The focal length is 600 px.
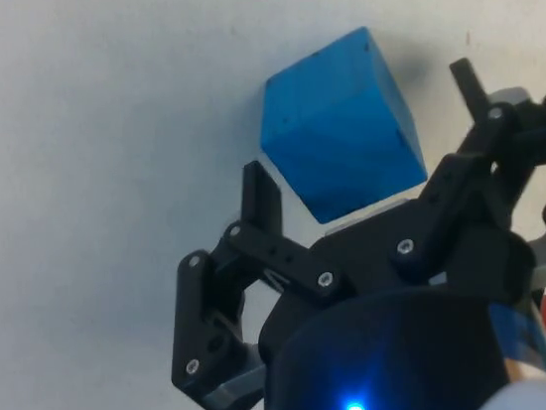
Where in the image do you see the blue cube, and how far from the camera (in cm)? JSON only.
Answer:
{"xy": [341, 131], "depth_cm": 22.1}

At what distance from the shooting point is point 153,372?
41.8 cm

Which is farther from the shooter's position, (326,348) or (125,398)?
(125,398)

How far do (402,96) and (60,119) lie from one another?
6.26 inches

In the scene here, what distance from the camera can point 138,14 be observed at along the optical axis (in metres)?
0.253

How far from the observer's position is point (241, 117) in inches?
11.11

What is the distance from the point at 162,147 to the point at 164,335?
0.148 meters

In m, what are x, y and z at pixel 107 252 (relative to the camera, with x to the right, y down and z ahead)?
(-0.093, 0.027, 0.344)

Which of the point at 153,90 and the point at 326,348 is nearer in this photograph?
the point at 326,348

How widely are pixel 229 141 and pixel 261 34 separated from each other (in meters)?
0.057

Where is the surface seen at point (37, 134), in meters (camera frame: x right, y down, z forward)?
(-0.112, -0.034, 0.293)

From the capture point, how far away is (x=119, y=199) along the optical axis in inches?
12.52

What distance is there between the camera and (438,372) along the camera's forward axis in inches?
4.17

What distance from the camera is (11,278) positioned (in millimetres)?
361

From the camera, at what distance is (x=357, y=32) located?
9.80 inches

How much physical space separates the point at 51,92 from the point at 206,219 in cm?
9.9

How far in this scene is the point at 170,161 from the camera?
0.301 metres

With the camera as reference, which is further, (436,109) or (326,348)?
(436,109)
